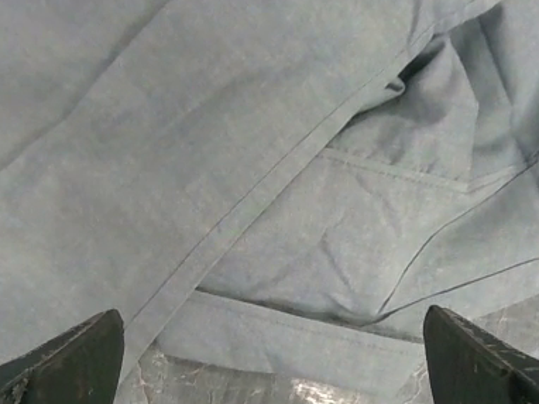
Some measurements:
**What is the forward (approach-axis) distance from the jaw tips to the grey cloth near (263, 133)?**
0.124 metres along the approach axis.

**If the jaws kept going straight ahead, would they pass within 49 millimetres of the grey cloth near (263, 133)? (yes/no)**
yes

